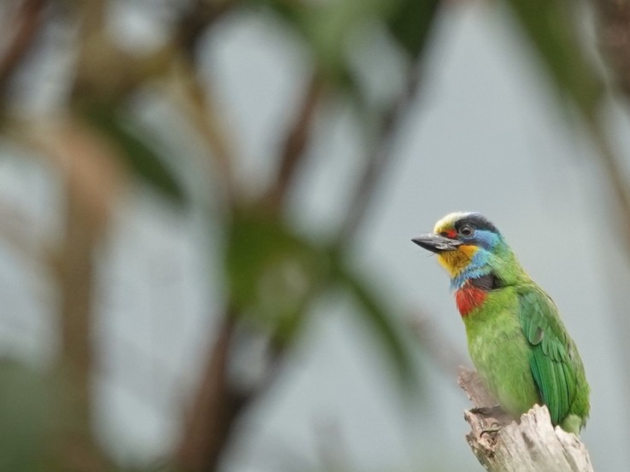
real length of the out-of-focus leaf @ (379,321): 0.1 meters
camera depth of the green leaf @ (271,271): 1.3 meters
